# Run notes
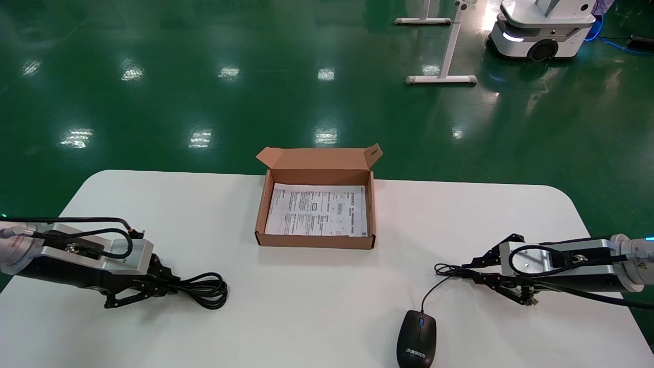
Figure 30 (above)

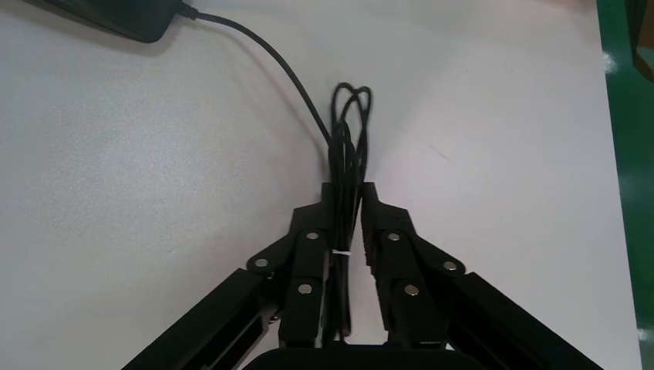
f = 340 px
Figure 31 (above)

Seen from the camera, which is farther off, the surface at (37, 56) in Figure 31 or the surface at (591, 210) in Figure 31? the surface at (591, 210) in Figure 31
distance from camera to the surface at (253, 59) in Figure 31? 19.8 centimeters
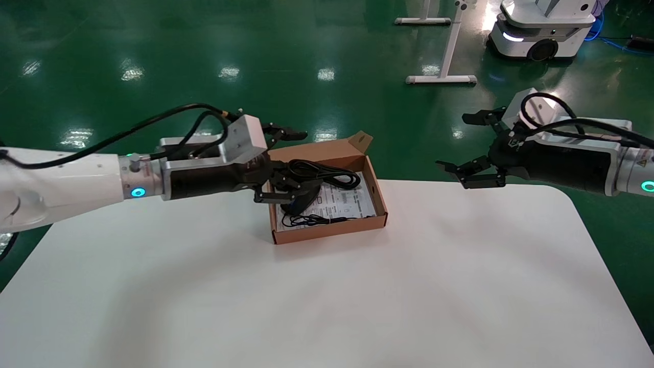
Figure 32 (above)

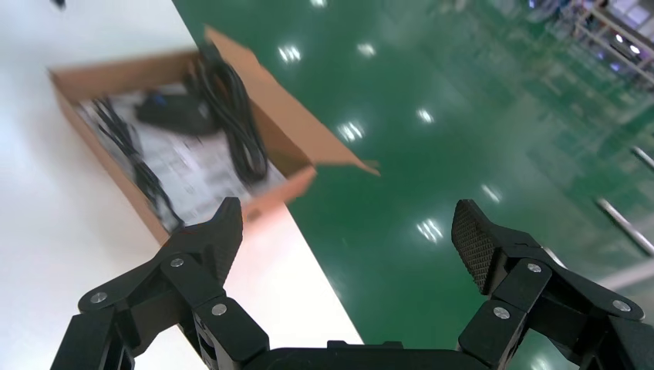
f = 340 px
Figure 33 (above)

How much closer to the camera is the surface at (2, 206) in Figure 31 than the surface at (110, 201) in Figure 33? 20.3 centimeters
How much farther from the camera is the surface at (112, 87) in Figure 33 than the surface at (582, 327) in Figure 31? 16.0 centimeters
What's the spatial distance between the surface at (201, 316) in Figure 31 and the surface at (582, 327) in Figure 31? 27.4 centimeters
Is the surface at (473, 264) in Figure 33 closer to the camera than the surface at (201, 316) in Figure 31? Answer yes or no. no
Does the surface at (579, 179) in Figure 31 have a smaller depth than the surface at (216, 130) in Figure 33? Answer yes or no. yes
